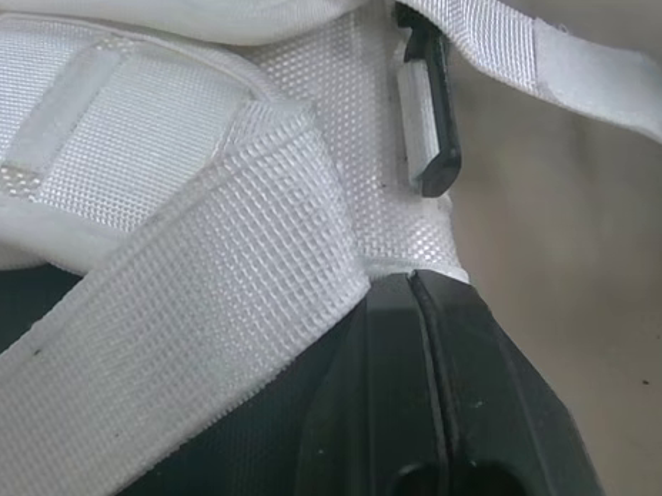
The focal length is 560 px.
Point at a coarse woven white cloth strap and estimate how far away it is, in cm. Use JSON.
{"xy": [243, 270], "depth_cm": 7.4}
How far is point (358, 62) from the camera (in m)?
0.114
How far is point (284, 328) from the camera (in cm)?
7.3
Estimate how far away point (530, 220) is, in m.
0.151
